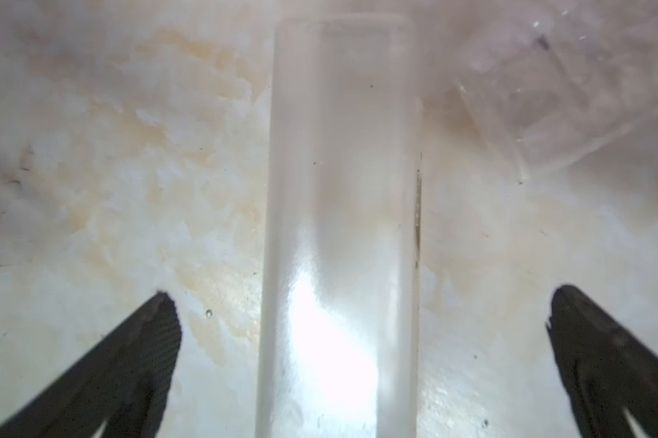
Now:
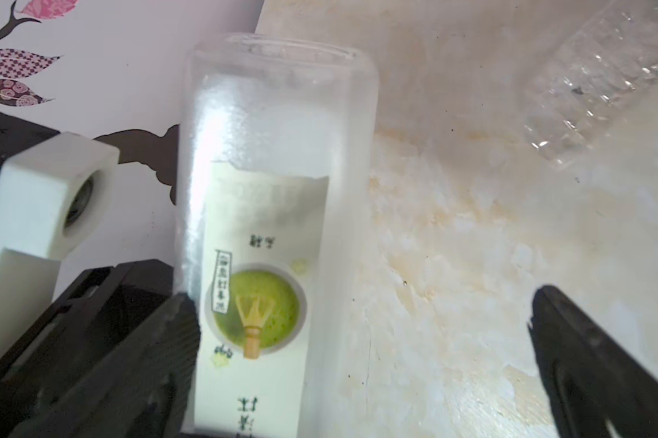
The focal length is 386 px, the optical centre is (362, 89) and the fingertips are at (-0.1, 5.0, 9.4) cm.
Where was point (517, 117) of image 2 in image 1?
[443, 66]
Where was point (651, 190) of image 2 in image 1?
[620, 209]
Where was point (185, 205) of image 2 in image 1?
out of view
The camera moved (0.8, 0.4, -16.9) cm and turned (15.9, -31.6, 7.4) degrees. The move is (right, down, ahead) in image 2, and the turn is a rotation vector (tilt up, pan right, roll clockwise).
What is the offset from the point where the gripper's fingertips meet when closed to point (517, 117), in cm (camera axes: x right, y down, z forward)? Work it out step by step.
Same point in image 1: (443, 66)
Lens distortion: small
Without the rotation = (443, 66) rotated by (-15.9, 31.6, -7.4) degrees = (737, 156)
Parallax in x = 737 - 517 = 220 px
Pixels from centre = 737 - 362 = 375 px
Depth = (focal length · move right - pixels from centre · move ahead) / parallax = (386 · 0.8 - 375 · (-16.9)) / 220 = (308.8 - (-6337.5)) / 220 = 6646.3 / 220 = 30.2 cm
Right of the camera ≈ 12.1 cm
Down from the camera ≈ 2.0 cm
From the fingertips = (right, down, depth) - fingertips = (12.1, 2.0, 30.2) - (-0.1, 5.0, 9.4) = (12.2, -3.0, 20.8) cm
Between the fingers? no
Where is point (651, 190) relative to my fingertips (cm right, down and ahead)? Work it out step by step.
Same point in image 1: (620, 209)
Lens distortion: small
Without the rotation = (620, 209) rotated by (-15.9, 31.6, -7.4) degrees = (1459, 475)
Parallax in x = 1459 - 651 = 808 px
Pixels from centre = 1459 - 362 = 1097 px
Depth = (focal length · move right - pixels from centre · move ahead) / parallax = (386 · 0.8 - 1097 · (-16.9)) / 808 = (308.8 - (-18539.3)) / 808 = 18848.1 / 808 = 23.3 cm
Right of the camera ≈ 17.5 cm
Down from the camera ≈ 5.7 cm
From the fingertips = (right, down, depth) - fingertips = (17.5, 5.7, 23.3) - (-0.1, 5.0, 9.4) = (17.6, 0.7, 13.9) cm
Between the fingers? no
